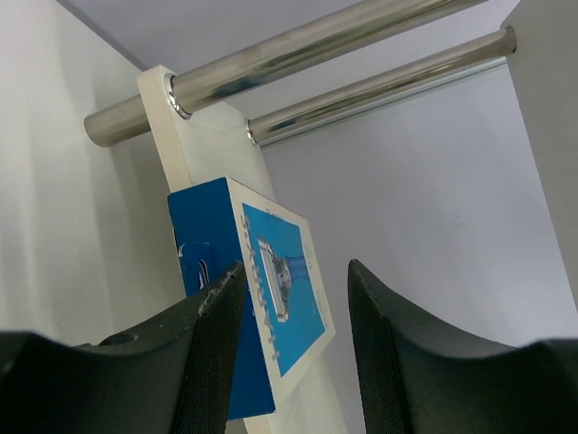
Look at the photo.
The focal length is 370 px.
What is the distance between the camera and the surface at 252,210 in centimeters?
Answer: 21.0 cm.
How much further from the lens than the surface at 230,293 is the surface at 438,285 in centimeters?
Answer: 39.7 cm.
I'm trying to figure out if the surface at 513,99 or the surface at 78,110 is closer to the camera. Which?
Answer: The surface at 78,110.
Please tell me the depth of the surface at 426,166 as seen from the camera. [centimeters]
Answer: 54.2 cm.
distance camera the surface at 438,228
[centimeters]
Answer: 52.5 cm.
